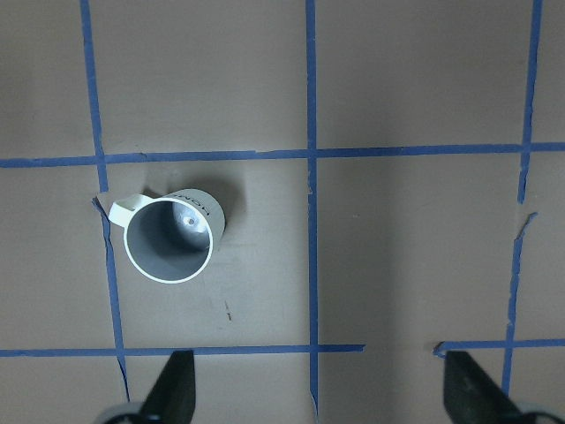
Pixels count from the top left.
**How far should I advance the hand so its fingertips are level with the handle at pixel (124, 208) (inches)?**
About 10.1 inches.

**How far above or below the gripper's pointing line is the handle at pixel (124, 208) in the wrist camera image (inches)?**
1.4 inches up.

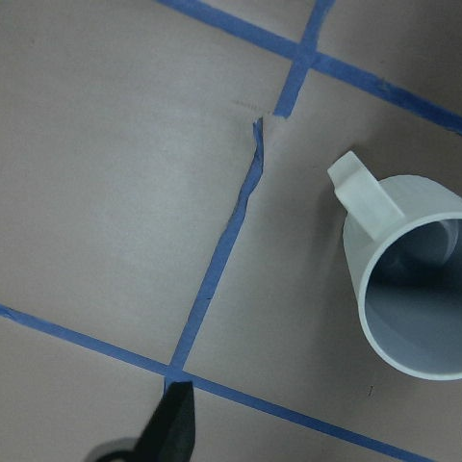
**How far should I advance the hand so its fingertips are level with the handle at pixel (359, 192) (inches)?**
About 2.0 inches.

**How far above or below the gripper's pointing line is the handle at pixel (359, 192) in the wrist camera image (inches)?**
2.8 inches up.

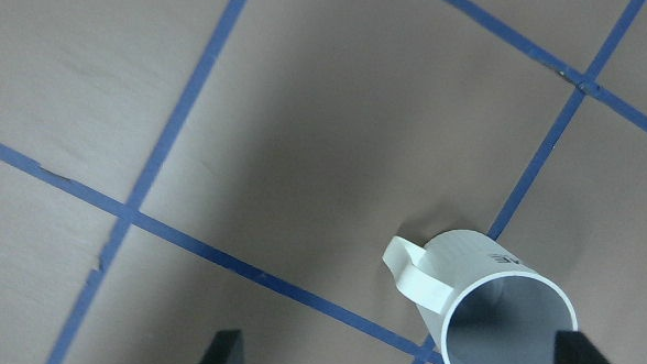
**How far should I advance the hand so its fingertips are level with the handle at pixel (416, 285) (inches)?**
About 5.5 inches.

